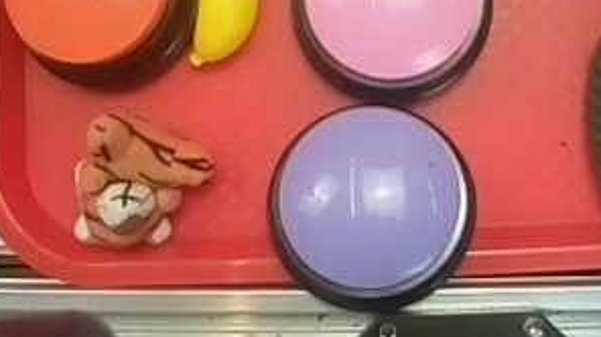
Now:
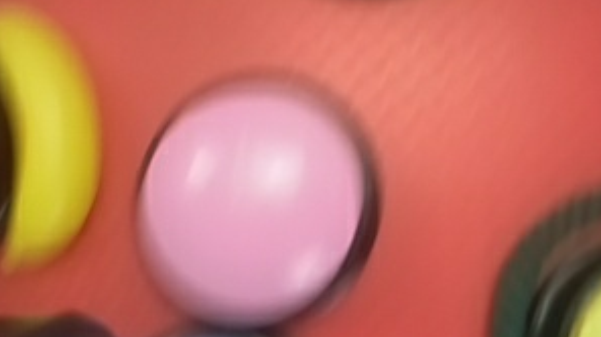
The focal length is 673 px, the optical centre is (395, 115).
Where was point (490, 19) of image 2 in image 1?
out of view
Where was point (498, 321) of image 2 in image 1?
[592, 98]
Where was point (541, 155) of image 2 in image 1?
out of view
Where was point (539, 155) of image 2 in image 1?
out of view
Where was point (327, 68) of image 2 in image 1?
out of view
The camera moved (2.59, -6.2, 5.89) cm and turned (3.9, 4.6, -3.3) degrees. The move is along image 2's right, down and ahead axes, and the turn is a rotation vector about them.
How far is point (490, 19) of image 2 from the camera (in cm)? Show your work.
Match in image 1: out of view, so can't triangulate
Estimated depth ≈ 28.2 cm
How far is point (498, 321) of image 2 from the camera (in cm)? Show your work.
Match in image 1: (592, 98)
Lens distortion: small
With the camera's turn undone = (592, 98) rotated by (-3.9, -4.6, 3.3) degrees = (534, 153)
Parallax in y = 153 - 321 = -168 px
Pixels from centre = 153 - 115 = 38 px
Depth = (focal length * move down - pixels from centre * move ahead) / parallax = (673 * (-6.2) - 38 * 5.89) / (-168) = (-4172.6 - 223.82) / (-168) = -4396.42 / (-168) = 26.2 cm
